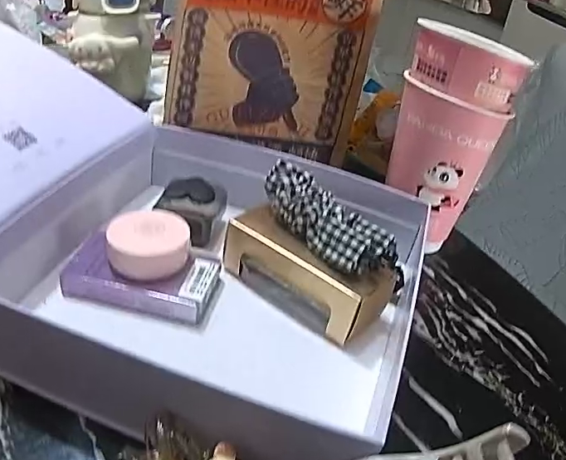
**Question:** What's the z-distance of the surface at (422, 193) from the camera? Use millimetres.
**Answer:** About 373 mm.

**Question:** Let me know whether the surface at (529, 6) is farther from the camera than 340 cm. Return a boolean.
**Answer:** False

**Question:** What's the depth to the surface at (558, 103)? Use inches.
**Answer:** About 32.2 in.

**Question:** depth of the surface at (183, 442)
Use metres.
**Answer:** About 0.190 m.

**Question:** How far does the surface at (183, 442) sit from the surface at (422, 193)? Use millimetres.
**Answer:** About 260 mm.

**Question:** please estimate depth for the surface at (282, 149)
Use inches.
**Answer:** About 16.6 in.

